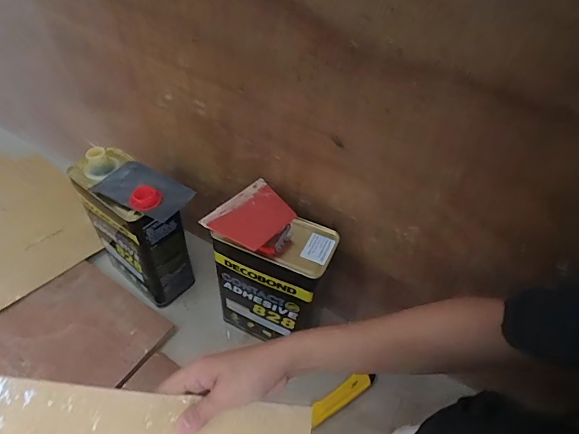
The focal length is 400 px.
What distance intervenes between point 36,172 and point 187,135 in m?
0.56

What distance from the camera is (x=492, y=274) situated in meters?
0.46

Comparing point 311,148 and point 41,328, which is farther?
point 41,328

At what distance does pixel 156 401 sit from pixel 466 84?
398mm

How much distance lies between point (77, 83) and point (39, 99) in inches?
6.83

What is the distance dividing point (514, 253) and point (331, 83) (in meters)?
0.27

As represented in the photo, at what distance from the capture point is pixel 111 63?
2.088 feet

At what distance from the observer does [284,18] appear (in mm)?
413

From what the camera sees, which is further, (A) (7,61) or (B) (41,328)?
(A) (7,61)

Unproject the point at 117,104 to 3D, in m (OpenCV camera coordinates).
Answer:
(-0.306, -0.200, 0.704)

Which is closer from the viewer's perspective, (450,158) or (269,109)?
(450,158)

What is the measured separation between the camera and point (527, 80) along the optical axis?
1.048 feet

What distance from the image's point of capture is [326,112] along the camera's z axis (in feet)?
1.50

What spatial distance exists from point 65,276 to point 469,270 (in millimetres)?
701

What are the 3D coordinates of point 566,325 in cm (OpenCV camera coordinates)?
(24.4, 9.5, 34.8)

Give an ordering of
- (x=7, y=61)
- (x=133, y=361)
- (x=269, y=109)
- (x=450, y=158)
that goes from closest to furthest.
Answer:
(x=450, y=158) → (x=269, y=109) → (x=133, y=361) → (x=7, y=61)

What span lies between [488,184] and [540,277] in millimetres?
123

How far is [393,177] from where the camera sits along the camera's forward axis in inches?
18.44

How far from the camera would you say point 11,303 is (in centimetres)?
70.0

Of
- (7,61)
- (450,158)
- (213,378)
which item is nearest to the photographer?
(213,378)

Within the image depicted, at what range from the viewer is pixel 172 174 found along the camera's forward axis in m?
0.72

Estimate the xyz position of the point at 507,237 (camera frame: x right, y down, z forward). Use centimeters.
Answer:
(23.3, 2.1, 42.2)

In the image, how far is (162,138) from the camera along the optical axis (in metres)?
0.67
